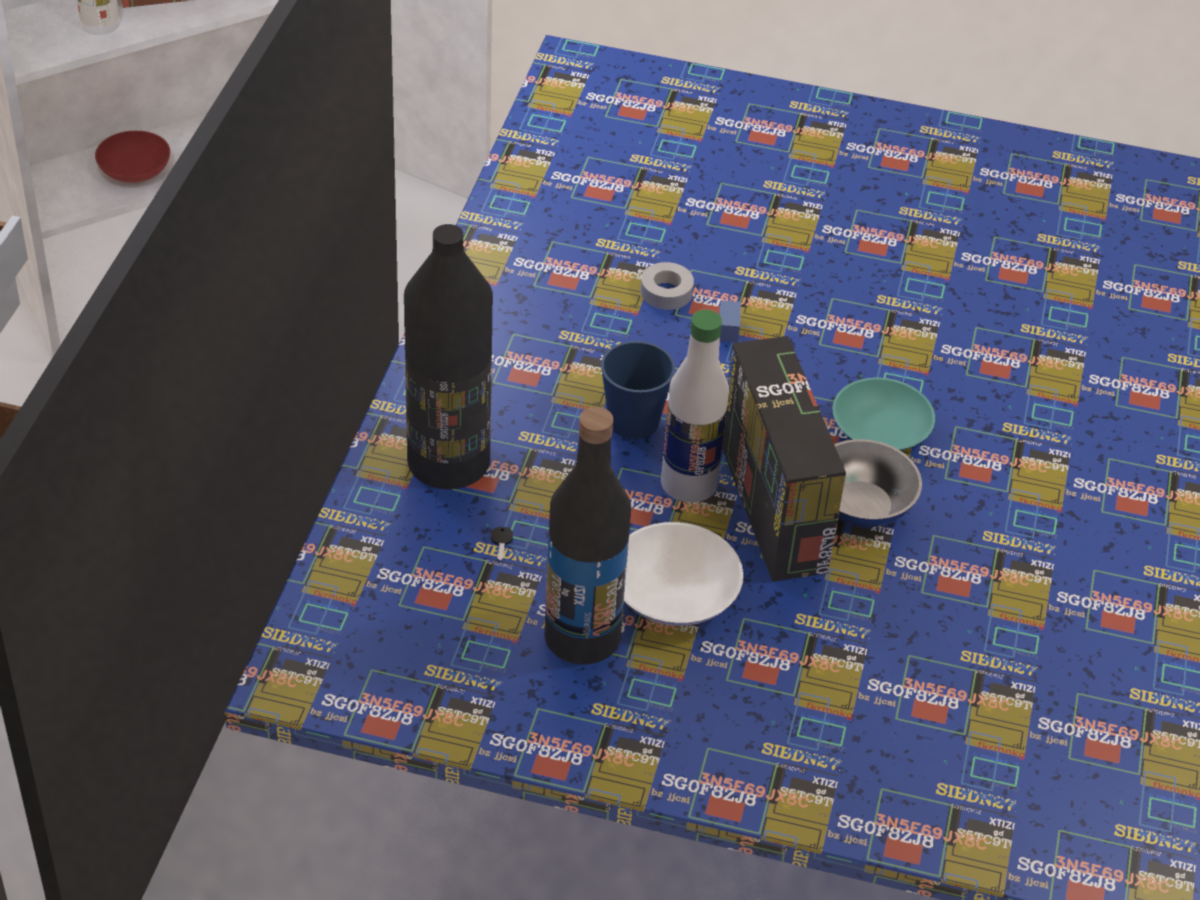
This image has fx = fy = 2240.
Query: I want the one farther from the camera, the bottle seen at (696, 415) or the point at (703, 235). Return JSON.
Result: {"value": "point at (703, 235)"}
Query: Along the viewing direction, how far away is the cup seen at (636, 386), in meters? Return JSON.
Result: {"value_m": 2.4}
Query: Which object, the point at (312, 762) or the point at (569, 436), has more distance to the camera? Return JSON.
Result: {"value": "point at (312, 762)"}
Query: Please tell me the depth of the block seen at (730, 320) as seen from the camera. Use meters. Return JSON.
Result: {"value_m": 2.5}
Query: dist the block seen at (730, 320) to the point at (1137, 549), in meters? Return JSON.
Result: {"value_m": 0.5}
Query: What is the distance between the camera and the point at (561, 268), in meters? Return JSON.
Result: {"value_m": 2.6}
Query: Depth to the point at (899, 440), please. Use meters. Return JSON.
Result: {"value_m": 2.4}
Query: Give me the range from the camera to the point at (567, 555). Use meters. Return JSON.
Result: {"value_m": 2.1}
